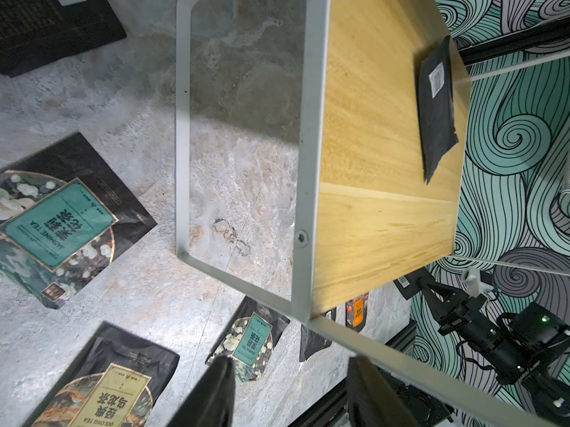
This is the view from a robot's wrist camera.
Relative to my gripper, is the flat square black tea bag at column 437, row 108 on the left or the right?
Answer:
It's right for the flat square black tea bag at column 437, row 108.
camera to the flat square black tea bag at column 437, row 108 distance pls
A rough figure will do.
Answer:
I'd estimate 20 centimetres.
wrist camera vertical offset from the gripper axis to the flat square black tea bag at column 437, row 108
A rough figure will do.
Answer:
Just 8 centimetres up.
